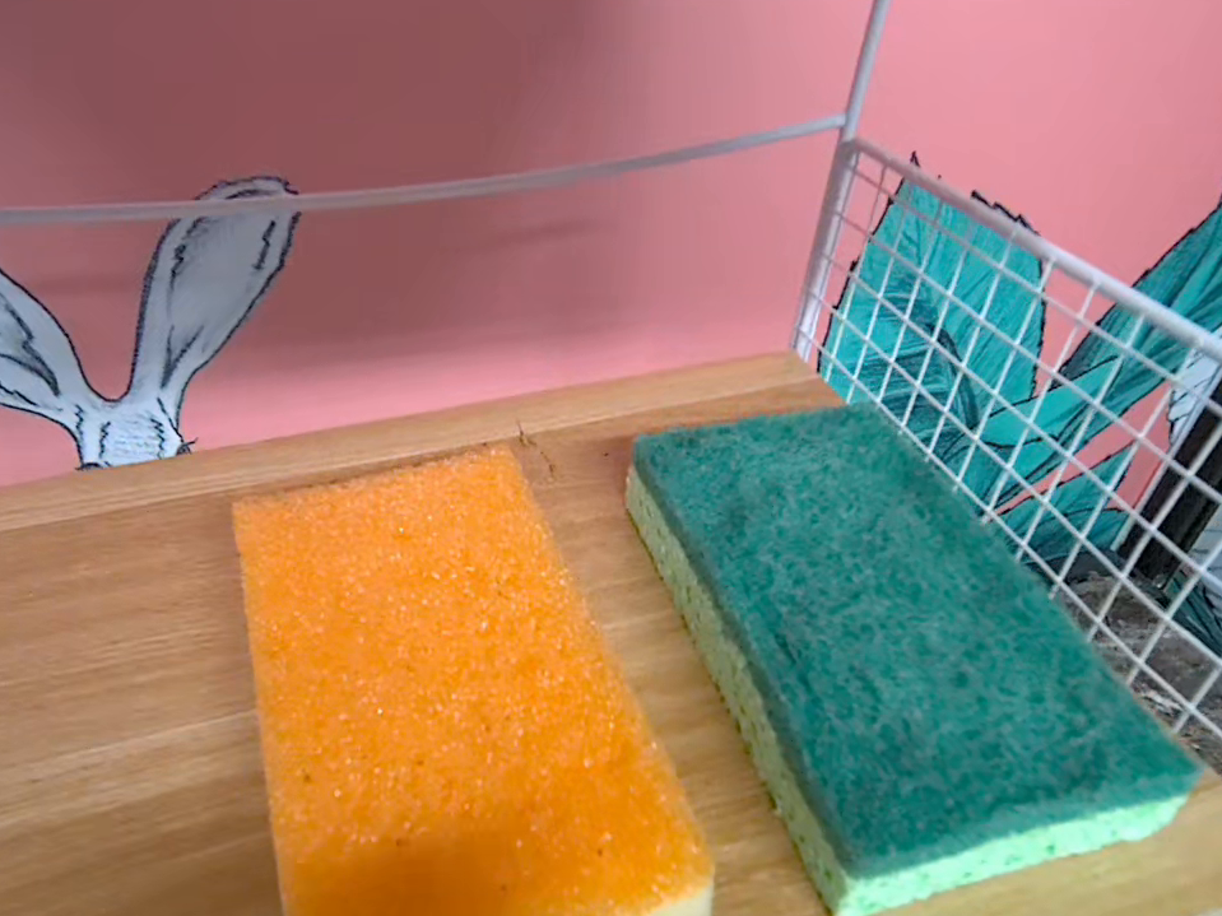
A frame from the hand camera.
- If the image were flipped left-to-right, on which side of the orange rectangular foam sponge located at [489, 851] would the dark green scouring-faced sponge located at [957, 749] be, left or right?
- Left
- If crop_x is updated from the orange rectangular foam sponge located at [489, 851]'s center x to the dark green scouring-faced sponge located at [957, 749]'s center x, does the crop move toward the right or left?
- Right
